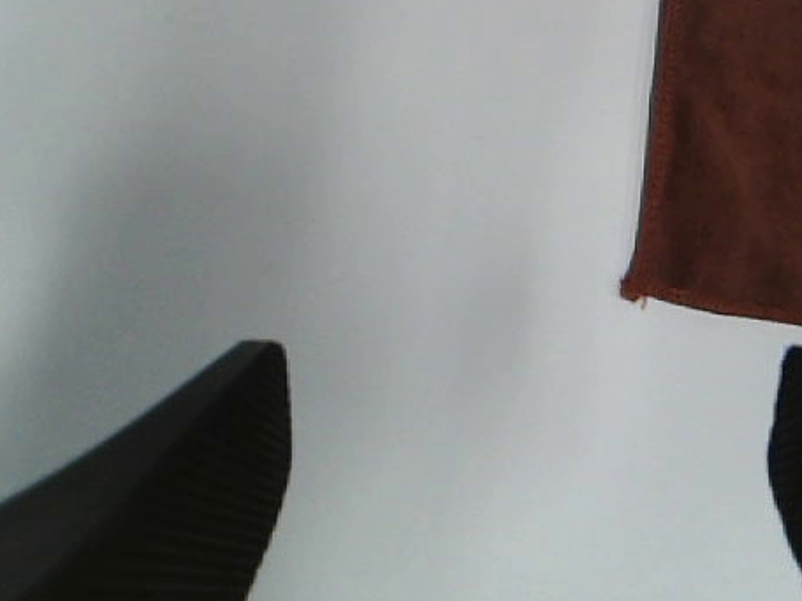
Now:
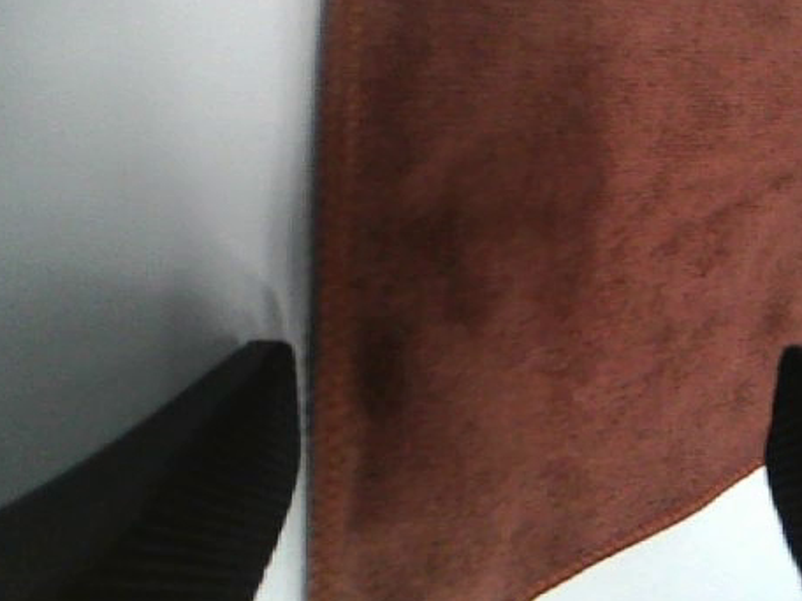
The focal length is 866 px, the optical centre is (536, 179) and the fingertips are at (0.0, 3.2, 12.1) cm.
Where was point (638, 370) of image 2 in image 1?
out of view
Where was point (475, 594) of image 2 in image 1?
[726, 269]
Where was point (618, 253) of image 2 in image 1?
out of view
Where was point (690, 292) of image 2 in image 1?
out of view
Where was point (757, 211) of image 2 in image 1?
out of view
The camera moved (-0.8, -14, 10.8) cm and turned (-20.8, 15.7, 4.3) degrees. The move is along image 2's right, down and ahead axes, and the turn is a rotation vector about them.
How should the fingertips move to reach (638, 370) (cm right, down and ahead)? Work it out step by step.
Same point in image 1: out of view, so can't triangulate
Depth ≈ 17.7 cm
Right of the camera = (x - centre x) · depth / focal length = (638 - 536) · 17.7 / 866 = 2.1 cm
Down from the camera = (y - centre y) · depth / focal length = (370 - 179) · 17.7 / 866 = 3.9 cm
Offset = (right, down, depth) - fingertips = (2.1, 3.9, 17.7) - (0.0, 3.2, 12.1) = (2.1, 0.7, 5.6) cm
Between the fingers? no
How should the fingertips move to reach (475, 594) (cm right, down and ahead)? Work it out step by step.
Same point in image 1: (726, 269)
Lens distortion: small
With the camera's turn undone = (726, 269) rotated by (20.8, -15.7, -4.3) degrees = (480, -57)
Parallax in y = -57 - 594 = -651 px
Pixels from centre = -57 - 179 = -236 px
Depth = (focal length · move down - pixels from centre · move ahead) / parallax = (866 · (-14) - (-236) · 10.8) / (-651) = (-12124 - (-2548.8)) / (-651) = -9575.2 / (-651) = 14.7 cm
Right of the camera = (x - centre x) · depth / focal length = (475 - 536) · 14.7 / 866 = -1.0 cm
Down from the camera = (y - centre y) · depth / focal length = (594 - 179) · 14.7 / 866 = 7.0 cm
Offset = (right, down, depth) - fingertips = (-1.0, 7.0, 14.7) - (0.0, 3.2, 12.1) = (-1.0, 3.8, 2.6) cm
Between the fingers? no
